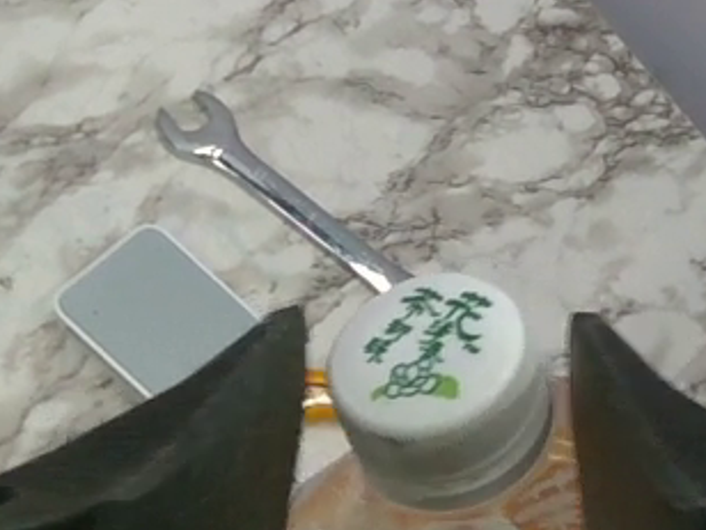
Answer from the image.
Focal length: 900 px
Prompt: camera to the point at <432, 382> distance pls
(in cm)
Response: 14 centimeters

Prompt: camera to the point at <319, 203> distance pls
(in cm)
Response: 55 centimeters

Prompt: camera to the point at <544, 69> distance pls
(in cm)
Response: 63 centimeters

